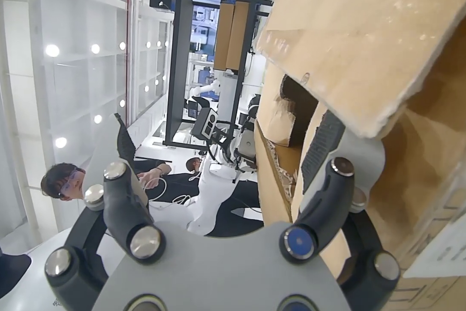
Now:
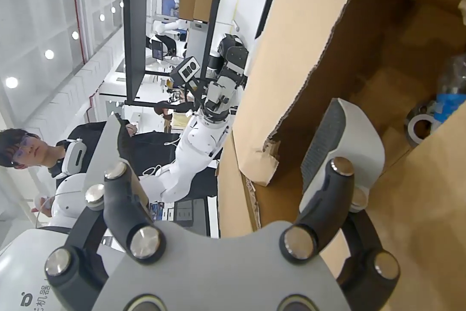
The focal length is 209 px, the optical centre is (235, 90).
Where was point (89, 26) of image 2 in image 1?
[135, 96]
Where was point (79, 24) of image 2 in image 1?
[127, 94]
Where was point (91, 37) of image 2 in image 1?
[135, 105]
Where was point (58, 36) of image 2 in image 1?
[108, 104]
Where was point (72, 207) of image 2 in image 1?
hidden
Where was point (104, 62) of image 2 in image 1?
[144, 127]
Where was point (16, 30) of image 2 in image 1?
[75, 98]
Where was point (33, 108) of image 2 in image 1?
hidden
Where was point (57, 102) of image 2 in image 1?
hidden
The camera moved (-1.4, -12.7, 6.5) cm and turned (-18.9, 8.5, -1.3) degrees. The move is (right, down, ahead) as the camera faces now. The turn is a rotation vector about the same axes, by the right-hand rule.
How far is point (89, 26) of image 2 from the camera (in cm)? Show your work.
In image 1: (135, 96)
Lens distortion: too large to triangulate
Depth ≈ 488.9 cm
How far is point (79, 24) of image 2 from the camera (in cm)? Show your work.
In image 1: (127, 94)
Lens distortion: too large to triangulate
Depth ≈ 477.8 cm
